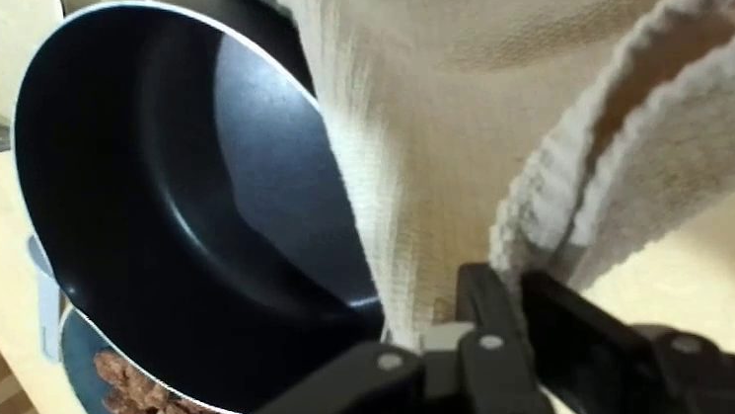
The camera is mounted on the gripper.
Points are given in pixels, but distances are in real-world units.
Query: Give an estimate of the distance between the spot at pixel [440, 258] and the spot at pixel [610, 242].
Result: Roughly 4.1 cm.
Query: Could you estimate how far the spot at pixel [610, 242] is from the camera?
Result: Roughly 16.1 cm.
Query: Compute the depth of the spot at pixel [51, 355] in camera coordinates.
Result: Roughly 57.7 cm.
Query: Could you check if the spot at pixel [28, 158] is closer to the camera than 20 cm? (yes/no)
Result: No.
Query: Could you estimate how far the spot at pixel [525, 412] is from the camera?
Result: Roughly 9.8 cm.
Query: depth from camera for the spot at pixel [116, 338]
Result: Roughly 38.3 cm.
